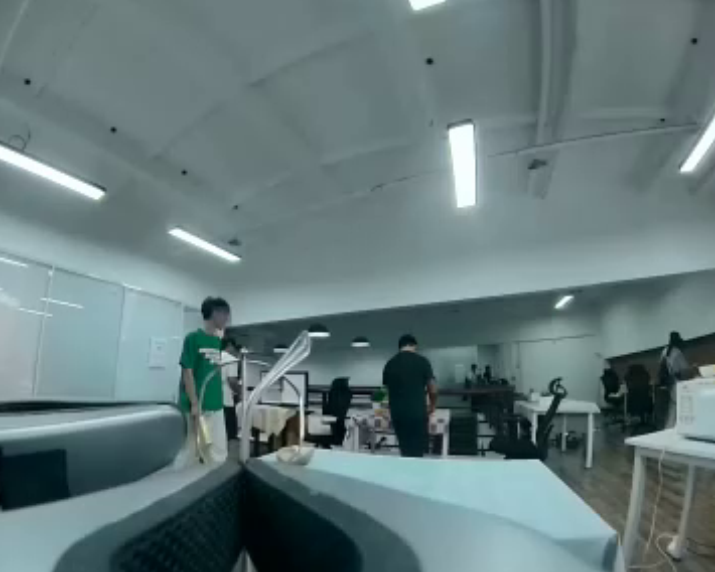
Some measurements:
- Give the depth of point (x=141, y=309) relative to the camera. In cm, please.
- 347.1cm
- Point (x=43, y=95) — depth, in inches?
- 63.6in
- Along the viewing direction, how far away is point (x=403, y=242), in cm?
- 445.1cm
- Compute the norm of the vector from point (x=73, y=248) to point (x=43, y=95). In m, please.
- 1.860m
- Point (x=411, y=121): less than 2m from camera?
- no
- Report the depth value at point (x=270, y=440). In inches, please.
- 136.6in
